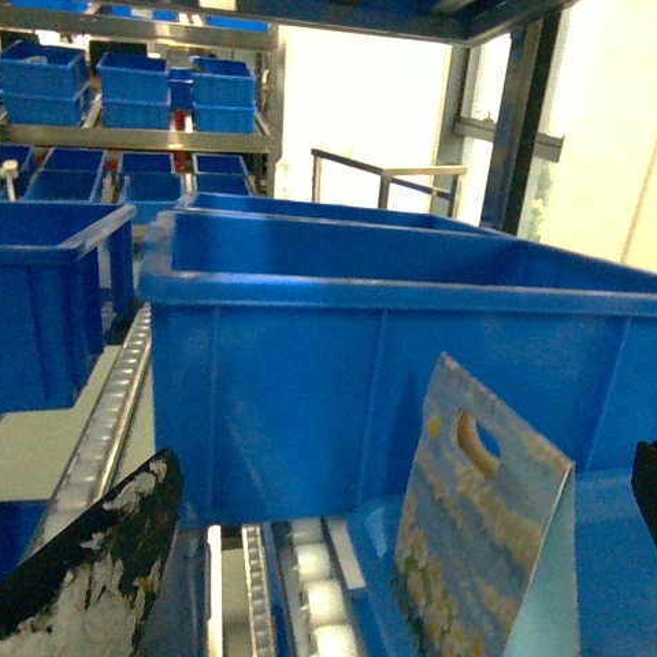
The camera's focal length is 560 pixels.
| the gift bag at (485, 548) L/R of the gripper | right |
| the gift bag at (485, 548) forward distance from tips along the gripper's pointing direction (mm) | 85 |
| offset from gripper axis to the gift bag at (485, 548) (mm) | 44 right, 130 down |
